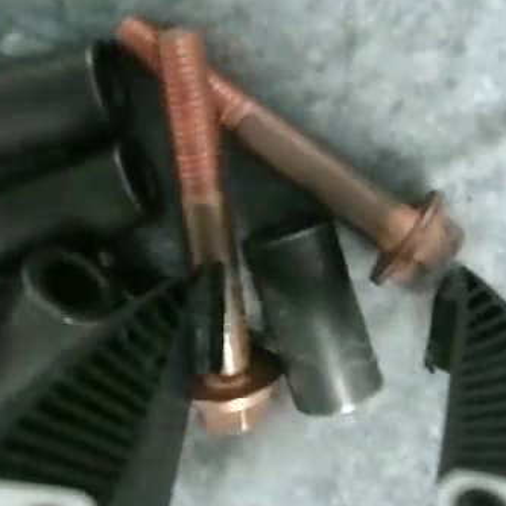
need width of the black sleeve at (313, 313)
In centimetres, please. 1.9 centimetres
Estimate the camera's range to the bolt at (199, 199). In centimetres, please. 12.6 centimetres
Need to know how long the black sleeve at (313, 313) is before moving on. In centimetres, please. 3.6 centimetres
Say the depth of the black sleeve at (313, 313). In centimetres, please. 12.4 centimetres
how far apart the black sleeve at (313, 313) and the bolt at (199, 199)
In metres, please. 0.029 metres
